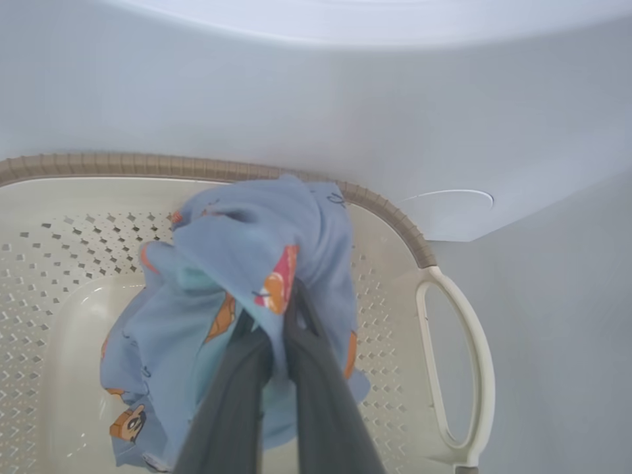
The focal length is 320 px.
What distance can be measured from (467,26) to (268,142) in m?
0.110

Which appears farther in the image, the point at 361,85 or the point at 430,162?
the point at 430,162

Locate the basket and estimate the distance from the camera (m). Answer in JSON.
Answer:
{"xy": [130, 164], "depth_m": 0.177}

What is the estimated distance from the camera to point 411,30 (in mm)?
136

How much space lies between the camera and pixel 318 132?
0.187m

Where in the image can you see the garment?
[247, 250]

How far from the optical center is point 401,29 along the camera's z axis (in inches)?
5.31

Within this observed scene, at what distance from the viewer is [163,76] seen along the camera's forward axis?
0.433ft

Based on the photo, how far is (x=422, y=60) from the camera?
0.150 m

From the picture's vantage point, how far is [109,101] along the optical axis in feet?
0.454

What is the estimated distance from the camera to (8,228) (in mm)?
180

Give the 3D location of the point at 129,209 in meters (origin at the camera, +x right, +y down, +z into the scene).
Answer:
(-0.125, -0.018, 0.204)

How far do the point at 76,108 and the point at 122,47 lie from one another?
0.143ft

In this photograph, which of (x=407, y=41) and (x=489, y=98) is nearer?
(x=407, y=41)

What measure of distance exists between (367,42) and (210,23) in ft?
0.218

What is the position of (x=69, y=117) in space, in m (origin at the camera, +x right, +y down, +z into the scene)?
(-0.119, -0.058, 0.141)

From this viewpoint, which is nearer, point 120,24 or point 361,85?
point 120,24

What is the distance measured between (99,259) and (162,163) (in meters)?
0.122

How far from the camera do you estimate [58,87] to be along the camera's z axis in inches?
4.90
